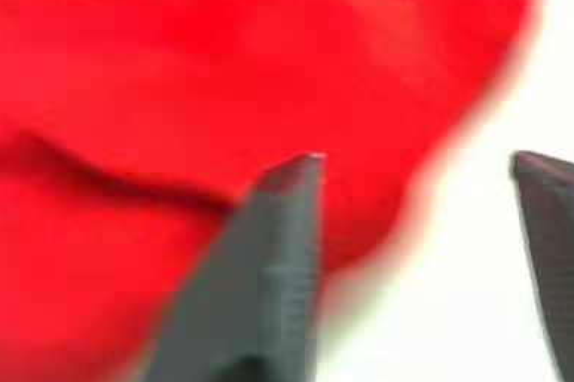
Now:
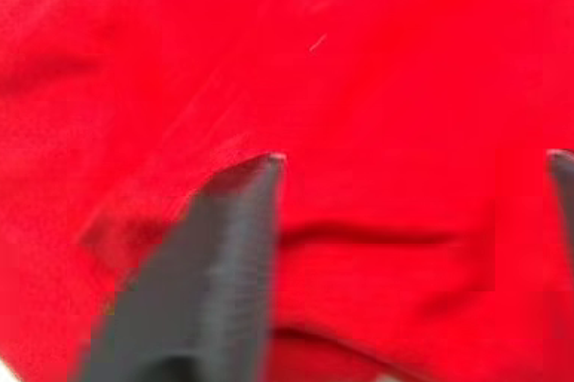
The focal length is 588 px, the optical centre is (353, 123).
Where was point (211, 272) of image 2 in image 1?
on the gripper
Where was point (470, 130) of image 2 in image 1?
hidden
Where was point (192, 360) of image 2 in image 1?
on the gripper
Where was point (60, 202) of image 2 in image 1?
out of view
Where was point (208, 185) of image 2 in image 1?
on the gripper
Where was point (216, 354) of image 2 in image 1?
on the gripper
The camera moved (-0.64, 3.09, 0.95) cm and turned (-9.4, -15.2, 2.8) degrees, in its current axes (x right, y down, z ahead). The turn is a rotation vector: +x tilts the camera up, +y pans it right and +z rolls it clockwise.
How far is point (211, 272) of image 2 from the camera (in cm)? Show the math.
In image 1: it moves with the camera, so can't triangulate
Depth by eye ≈ 6.6 cm
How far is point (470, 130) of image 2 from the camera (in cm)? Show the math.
In image 1: hidden, so can't triangulate
Depth by eye ≈ 13.7 cm
